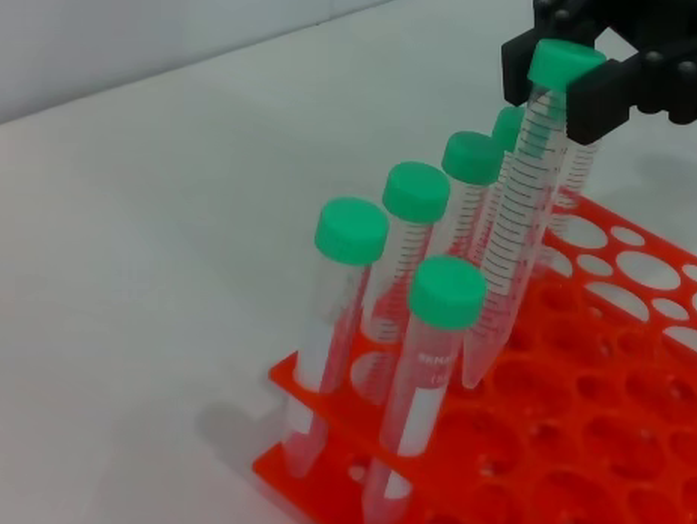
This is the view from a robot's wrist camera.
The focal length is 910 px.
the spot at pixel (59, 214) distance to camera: 0.424 m.
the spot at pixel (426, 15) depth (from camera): 0.722 m.
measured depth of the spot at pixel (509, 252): 0.307 m.
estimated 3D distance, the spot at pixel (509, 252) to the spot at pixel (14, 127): 0.286 m.
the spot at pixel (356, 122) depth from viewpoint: 0.555 m.
